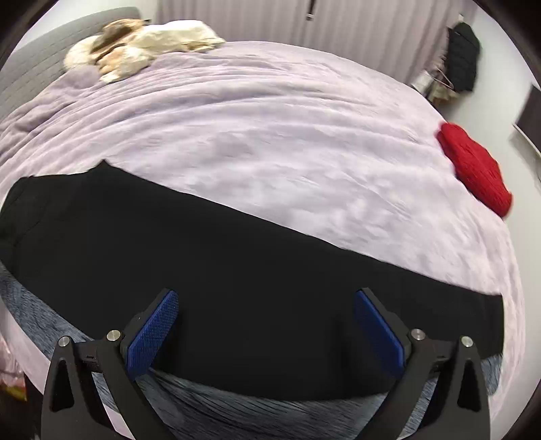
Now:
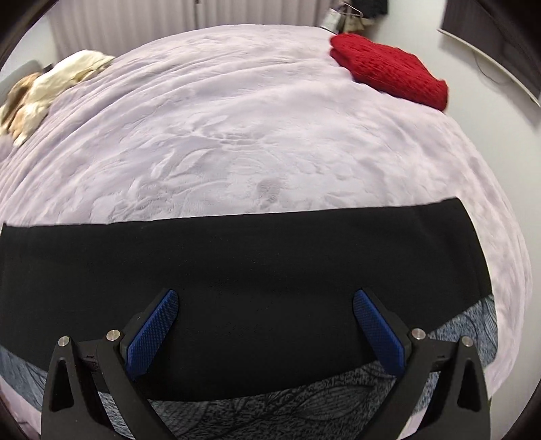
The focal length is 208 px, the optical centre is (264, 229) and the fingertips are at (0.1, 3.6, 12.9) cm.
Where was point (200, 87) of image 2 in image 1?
[364, 138]
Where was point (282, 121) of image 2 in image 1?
[422, 205]
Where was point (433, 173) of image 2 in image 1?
[489, 273]
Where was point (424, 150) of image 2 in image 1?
[487, 253]
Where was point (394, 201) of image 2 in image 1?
[471, 288]
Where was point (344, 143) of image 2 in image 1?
[451, 237]
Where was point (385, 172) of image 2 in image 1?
[469, 266]
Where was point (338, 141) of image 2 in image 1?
[449, 234]
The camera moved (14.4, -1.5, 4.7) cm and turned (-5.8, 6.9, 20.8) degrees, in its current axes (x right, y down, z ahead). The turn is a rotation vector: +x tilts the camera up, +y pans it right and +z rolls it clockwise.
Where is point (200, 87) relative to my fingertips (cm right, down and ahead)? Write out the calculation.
In image 1: (364, 138)
Lens distortion: too large to triangulate
Depth ≈ 22.6 cm
Right of the camera ≈ -8.8 cm
Down from the camera ≈ -19.4 cm
Offset = (right, down, depth) - fingertips = (-8.8, -19.4, 22.6) - (0.1, 3.6, 12.9) = (-8.9, -23.0, 9.7) cm
If I closed now, would that point be between the fingertips? no
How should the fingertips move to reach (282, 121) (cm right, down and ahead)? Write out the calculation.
In image 1: (422, 205)
Lens distortion: too large to triangulate
Depth ≈ 19.5 cm
Right of the camera ≈ 1.8 cm
Down from the camera ≈ -11.3 cm
Offset = (right, down, depth) - fingertips = (1.8, -11.3, 19.5) - (0.1, 3.6, 12.9) = (1.7, -14.9, 6.6) cm
If I closed now, would that point be between the fingertips? no
